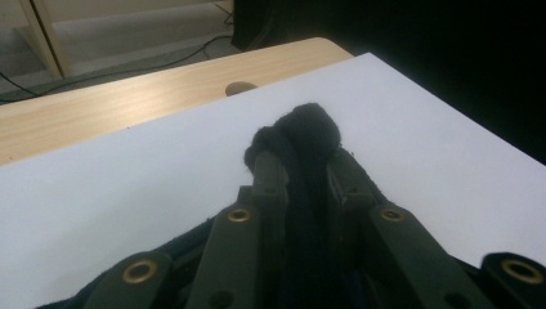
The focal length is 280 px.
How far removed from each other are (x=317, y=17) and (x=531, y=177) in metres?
1.126

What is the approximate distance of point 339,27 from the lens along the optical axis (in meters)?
1.184

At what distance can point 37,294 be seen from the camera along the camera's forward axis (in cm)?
16.4

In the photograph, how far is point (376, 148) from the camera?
0.314 m

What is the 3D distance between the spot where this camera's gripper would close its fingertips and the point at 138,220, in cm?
14.9

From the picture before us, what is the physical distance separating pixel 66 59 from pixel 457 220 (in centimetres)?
150.6

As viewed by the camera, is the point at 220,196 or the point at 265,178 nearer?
the point at 265,178

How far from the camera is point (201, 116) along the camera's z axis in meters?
0.291

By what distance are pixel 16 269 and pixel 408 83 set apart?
0.489 meters

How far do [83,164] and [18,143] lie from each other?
7.7cm

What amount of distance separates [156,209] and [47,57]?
133.3 cm

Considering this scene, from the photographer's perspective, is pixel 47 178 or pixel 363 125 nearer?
pixel 47 178

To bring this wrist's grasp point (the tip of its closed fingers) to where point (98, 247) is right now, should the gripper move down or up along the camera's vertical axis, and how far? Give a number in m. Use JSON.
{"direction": "down", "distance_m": 0.056}

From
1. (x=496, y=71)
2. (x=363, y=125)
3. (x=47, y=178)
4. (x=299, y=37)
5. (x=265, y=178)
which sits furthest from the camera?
(x=299, y=37)

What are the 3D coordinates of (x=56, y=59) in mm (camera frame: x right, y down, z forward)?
(-918, -399, 1169)

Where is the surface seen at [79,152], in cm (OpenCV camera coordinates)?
(-16.3, -0.2, 23.3)

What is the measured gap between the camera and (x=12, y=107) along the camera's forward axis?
0.273 metres

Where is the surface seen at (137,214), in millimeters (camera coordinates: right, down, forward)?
(-102, 45, 209)

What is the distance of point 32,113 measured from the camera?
273mm

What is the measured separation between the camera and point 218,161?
25.7 centimetres

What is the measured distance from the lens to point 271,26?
1.334 metres

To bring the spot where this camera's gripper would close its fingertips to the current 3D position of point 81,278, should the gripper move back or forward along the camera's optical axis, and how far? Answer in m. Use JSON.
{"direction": "forward", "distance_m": 0.060}

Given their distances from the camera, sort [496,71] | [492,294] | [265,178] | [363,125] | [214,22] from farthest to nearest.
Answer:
1. [214,22]
2. [496,71]
3. [363,125]
4. [265,178]
5. [492,294]

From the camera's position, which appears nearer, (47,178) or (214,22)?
(47,178)

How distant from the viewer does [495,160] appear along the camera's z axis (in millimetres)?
343

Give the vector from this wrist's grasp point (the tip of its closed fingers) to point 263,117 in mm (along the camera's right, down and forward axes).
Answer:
(-21, -48, 197)

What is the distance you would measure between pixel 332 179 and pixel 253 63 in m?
0.361
